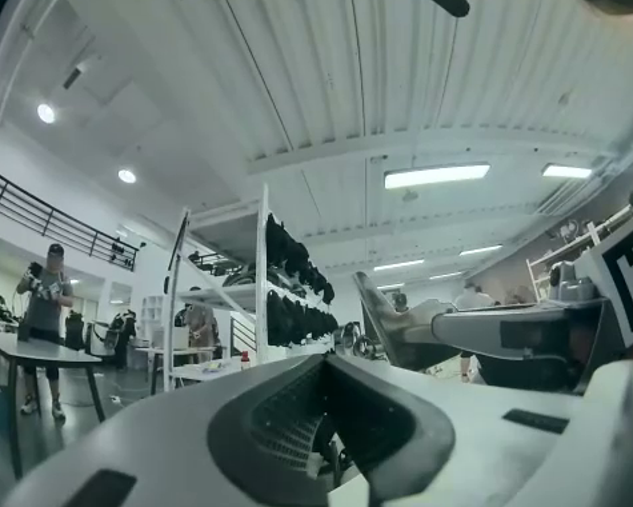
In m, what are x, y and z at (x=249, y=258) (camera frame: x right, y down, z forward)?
(-0.593, 0.041, 1.748)

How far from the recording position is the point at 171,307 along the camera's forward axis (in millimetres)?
981

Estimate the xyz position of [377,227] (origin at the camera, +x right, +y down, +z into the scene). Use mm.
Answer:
(1126, -483, 3584)

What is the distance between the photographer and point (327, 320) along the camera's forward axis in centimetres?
215.6

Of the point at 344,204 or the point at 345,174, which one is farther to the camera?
the point at 344,204

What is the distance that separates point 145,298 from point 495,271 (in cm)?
1036.8

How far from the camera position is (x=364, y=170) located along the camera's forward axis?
2287 mm

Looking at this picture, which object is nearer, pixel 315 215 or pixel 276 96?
pixel 276 96

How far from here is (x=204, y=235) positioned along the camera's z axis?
130.7 centimetres

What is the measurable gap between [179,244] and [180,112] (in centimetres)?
103.8

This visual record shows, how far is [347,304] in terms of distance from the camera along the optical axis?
4686 mm

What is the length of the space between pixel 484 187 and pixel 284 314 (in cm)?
350.7

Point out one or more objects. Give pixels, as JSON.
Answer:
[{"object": "table", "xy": [37, 350]}]

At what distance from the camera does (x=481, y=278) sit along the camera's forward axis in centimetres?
453.9

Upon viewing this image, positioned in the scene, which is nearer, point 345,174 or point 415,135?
point 415,135

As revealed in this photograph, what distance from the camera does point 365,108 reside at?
1558mm

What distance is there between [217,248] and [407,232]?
10.518 ft

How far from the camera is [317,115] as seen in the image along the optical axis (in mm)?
1621
